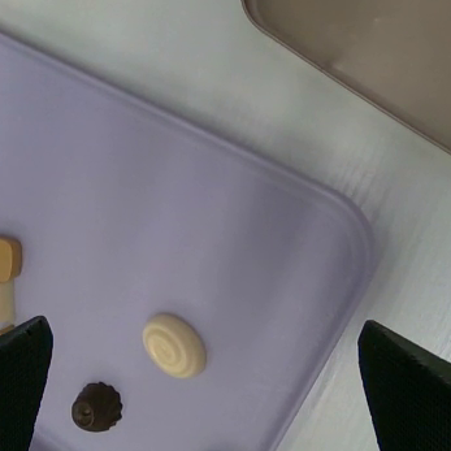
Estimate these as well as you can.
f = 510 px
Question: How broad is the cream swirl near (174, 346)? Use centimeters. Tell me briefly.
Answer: In reality, the cream swirl near (174, 346) is 2.7 cm wide.

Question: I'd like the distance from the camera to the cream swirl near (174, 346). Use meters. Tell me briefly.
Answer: Seen from the camera, the cream swirl near (174, 346) lies at a depth of 0.265 m.

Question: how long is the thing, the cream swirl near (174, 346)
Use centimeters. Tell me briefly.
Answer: Measured end to end, the cream swirl near (174, 346) is approximately 3.8 cm.

